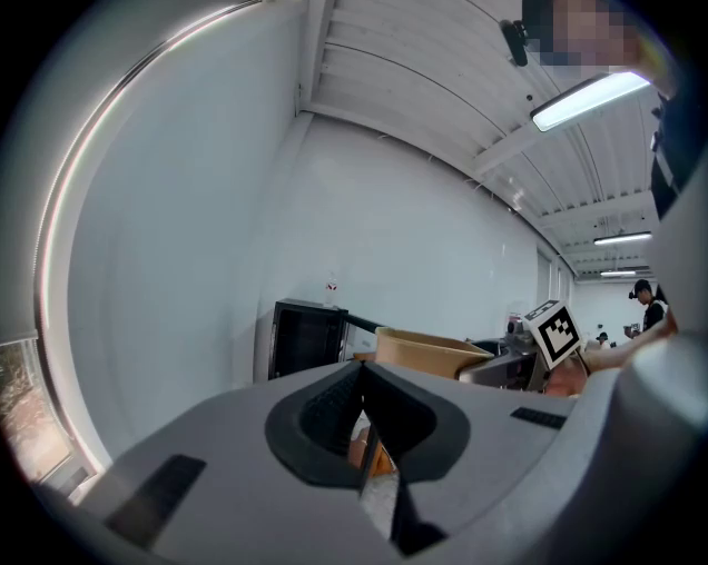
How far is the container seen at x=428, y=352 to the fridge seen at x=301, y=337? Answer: 105.6 centimeters
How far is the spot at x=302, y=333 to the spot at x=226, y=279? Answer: 58.2 centimeters
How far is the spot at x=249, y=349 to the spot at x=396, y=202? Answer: 167.5 centimeters
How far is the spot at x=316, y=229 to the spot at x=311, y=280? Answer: 39.3 centimeters
